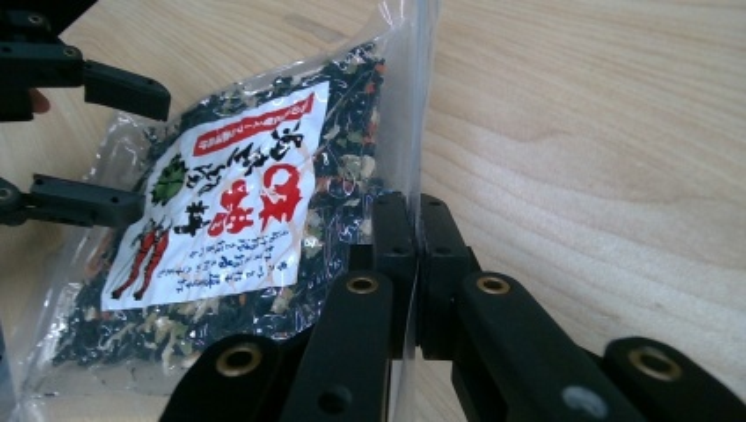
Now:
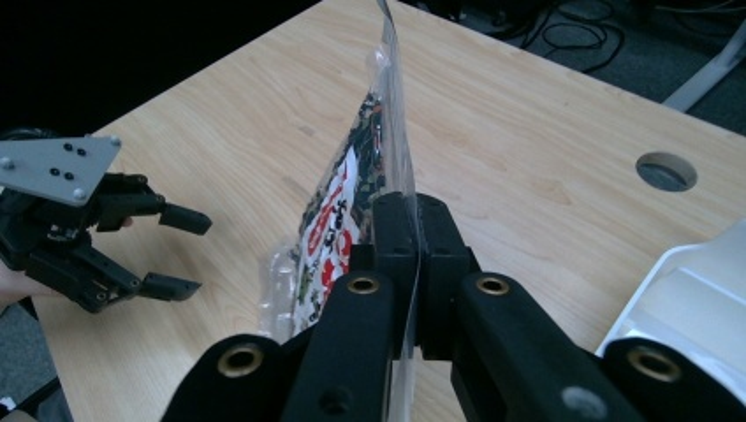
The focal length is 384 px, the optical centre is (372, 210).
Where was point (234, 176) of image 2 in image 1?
[219, 34]
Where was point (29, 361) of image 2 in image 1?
hidden
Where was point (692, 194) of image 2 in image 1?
out of view
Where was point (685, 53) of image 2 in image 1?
out of view
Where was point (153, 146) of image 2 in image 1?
[122, 29]
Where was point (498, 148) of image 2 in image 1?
out of view
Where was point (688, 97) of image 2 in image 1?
out of view
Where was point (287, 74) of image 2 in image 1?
out of view
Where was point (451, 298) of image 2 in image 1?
on the gripper
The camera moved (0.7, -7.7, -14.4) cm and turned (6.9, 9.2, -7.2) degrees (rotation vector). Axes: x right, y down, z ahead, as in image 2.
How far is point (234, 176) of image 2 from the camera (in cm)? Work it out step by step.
Same point in image 1: (219, 34)
Lens distortion: small
Without the rotation = (219, 34) rotated by (-6.9, -9.2, 7.2) degrees = (174, 55)
Disparity in y = 55 - 176 = -121 px
Pixels from centre = 55 - 210 = -155 px
Depth = (focal length * move down - pixels from centre * move ahead) / disparity = (384 * (-7.7) - (-155) * (-14.4)) / (-121) = (-2956.8 - 2232) / (-121) = -5188.8 / (-121) = 42.9 cm
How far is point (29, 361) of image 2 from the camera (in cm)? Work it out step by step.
Same point in image 1: hidden, so can't triangulate
Depth by eye ~ 101.8 cm
